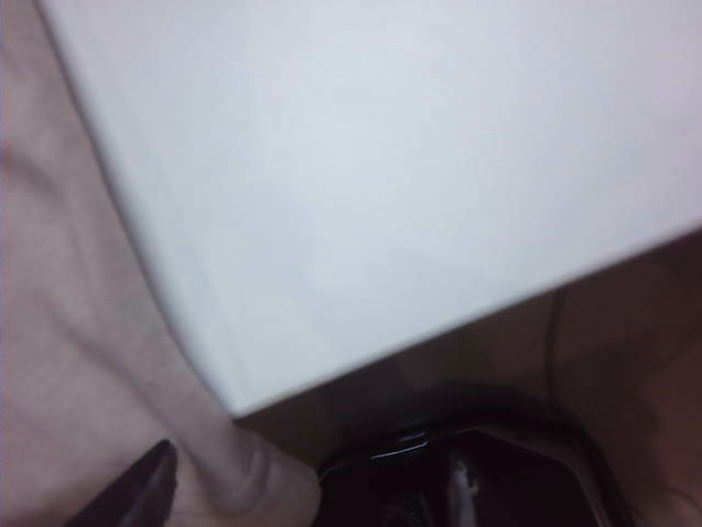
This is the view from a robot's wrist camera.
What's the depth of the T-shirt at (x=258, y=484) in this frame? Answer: I'd say 0.116 meters.
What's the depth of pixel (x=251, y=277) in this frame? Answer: I'd say 0.105 meters.
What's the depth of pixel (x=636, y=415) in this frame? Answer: I'd say 0.683 meters.
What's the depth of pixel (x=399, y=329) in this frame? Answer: I'd say 0.093 meters.
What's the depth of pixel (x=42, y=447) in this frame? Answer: I'd say 0.135 meters.
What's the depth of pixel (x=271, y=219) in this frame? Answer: I'd say 0.102 meters.
